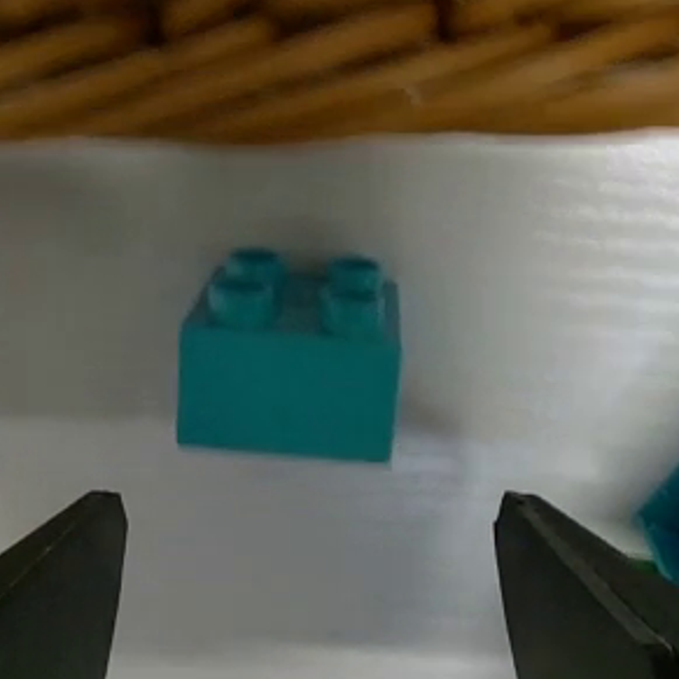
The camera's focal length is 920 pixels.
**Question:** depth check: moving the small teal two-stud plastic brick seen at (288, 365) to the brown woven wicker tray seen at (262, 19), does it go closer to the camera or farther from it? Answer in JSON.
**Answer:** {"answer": "closer"}

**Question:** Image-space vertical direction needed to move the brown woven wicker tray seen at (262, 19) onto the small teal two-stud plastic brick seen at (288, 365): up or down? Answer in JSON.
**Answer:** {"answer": "down"}

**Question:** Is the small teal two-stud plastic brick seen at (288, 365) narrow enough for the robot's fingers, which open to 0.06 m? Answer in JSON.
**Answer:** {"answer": true}

